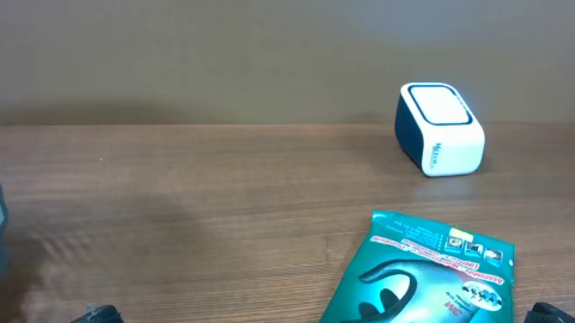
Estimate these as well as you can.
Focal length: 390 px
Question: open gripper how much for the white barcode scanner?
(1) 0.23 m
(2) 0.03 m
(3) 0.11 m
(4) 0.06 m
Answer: 3

